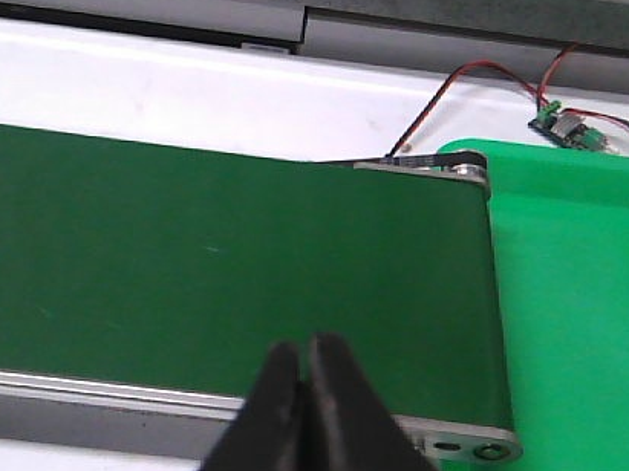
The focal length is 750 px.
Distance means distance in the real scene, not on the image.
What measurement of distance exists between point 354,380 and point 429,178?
336mm

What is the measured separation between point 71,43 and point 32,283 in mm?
276

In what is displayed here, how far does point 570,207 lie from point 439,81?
144 mm

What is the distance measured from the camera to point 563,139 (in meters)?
0.551

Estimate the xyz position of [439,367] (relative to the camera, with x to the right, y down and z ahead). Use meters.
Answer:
(0.058, 0.061, 0.353)

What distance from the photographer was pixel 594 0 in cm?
52.1

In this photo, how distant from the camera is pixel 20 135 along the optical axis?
0.410 meters

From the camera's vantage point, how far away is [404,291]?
0.377 meters

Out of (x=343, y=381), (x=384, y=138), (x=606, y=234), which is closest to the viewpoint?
(x=343, y=381)

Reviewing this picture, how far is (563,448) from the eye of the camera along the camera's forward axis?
40.4cm

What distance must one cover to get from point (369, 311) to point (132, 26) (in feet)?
1.123

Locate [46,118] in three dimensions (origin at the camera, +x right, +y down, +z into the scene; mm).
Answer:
(-185, -81, 515)

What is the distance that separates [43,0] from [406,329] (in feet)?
1.286

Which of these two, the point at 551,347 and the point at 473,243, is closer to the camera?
the point at 473,243

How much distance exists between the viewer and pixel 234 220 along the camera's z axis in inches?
15.43

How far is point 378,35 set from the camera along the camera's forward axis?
1.880 ft

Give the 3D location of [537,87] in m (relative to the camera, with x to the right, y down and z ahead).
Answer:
(0.176, -0.116, 0.592)

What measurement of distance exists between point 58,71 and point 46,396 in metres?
0.295

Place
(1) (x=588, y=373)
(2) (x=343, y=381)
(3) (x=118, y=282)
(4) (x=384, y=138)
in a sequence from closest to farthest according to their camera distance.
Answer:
(2) (x=343, y=381) < (3) (x=118, y=282) < (1) (x=588, y=373) < (4) (x=384, y=138)

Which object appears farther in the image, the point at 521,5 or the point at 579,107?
the point at 579,107

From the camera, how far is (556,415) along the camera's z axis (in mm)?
416

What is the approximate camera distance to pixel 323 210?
0.403 metres

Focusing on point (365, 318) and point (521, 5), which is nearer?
point (365, 318)
